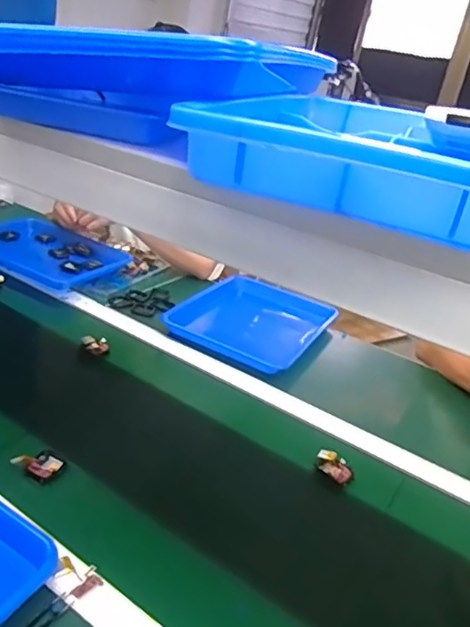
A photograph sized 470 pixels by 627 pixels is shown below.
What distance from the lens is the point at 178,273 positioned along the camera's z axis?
1.240 m

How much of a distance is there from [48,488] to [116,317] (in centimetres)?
45.4

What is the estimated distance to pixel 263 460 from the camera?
0.809 metres

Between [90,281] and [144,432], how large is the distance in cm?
34.0

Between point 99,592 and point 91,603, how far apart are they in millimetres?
13

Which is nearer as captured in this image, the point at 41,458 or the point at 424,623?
the point at 41,458

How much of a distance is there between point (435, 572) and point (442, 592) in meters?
0.032

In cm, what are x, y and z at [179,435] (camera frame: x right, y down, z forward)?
(-8.8, 18.2, 87.8)

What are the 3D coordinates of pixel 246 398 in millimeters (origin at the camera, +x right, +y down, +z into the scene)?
(14, 133, 931)

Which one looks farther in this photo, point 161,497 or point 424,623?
point 424,623

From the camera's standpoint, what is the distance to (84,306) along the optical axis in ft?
3.451

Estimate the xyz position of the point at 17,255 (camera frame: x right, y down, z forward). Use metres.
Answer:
(-0.471, -0.127, 1.189)

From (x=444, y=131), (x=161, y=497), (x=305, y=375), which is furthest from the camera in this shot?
(x=305, y=375)

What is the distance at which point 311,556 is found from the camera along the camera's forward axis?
75.7 centimetres

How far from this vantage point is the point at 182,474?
86.9cm

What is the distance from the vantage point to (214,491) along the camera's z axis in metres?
0.838

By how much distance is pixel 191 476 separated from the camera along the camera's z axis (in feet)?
2.816

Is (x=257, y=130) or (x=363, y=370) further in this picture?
(x=363, y=370)

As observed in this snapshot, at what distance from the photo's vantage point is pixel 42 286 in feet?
3.436

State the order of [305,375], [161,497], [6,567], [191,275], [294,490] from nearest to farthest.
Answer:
[6,567], [294,490], [161,497], [305,375], [191,275]

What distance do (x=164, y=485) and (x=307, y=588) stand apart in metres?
0.248

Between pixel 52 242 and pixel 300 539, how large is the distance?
81.5cm

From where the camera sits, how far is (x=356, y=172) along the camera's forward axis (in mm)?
314
